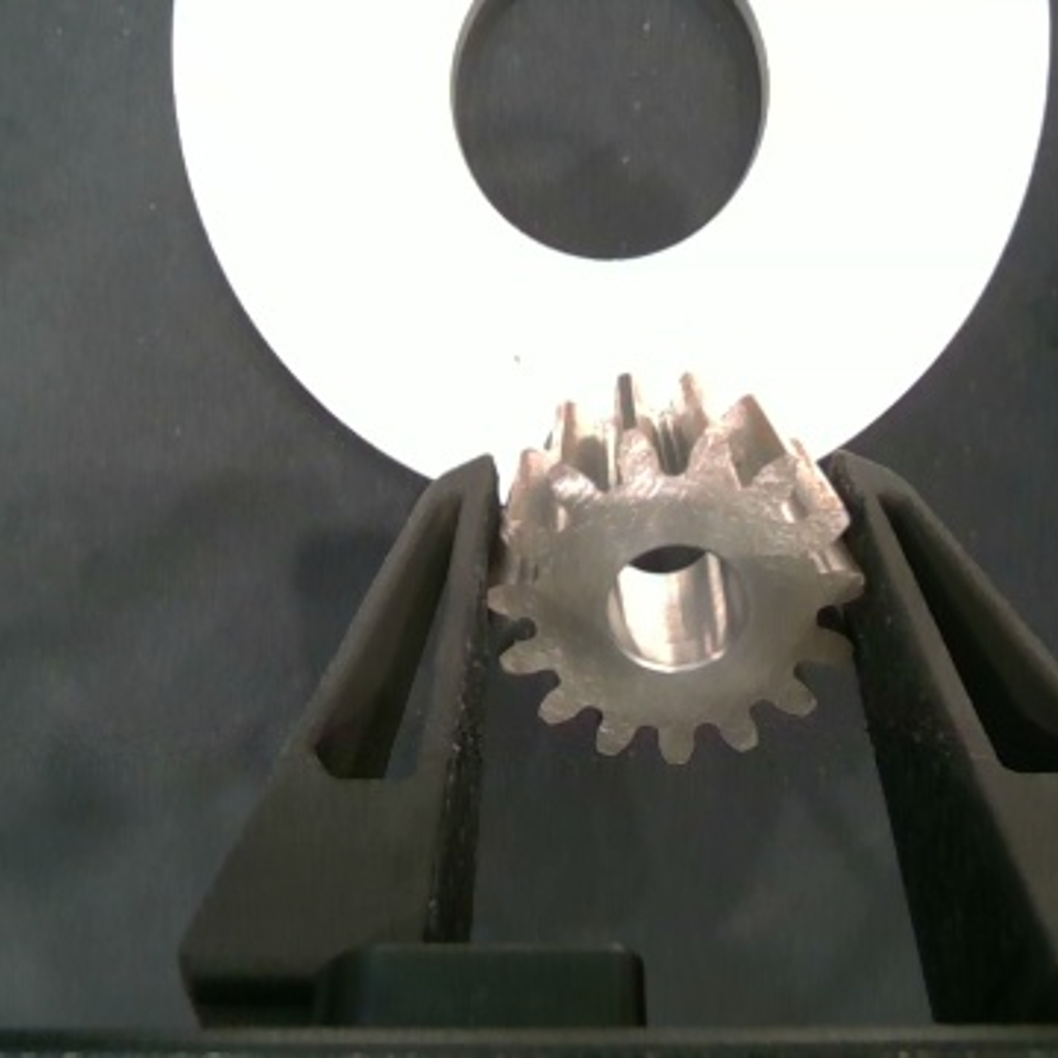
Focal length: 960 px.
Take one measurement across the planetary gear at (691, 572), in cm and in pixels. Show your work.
Actual size ≈ 3.7 cm
Opposite edges: (505, 540), (846, 600)
Apparent size = sqrt((846 - 505)^2 + (600 - 540)^2) = 346 px
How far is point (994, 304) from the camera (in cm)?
16.5
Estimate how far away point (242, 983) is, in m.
0.063
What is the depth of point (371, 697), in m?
0.086
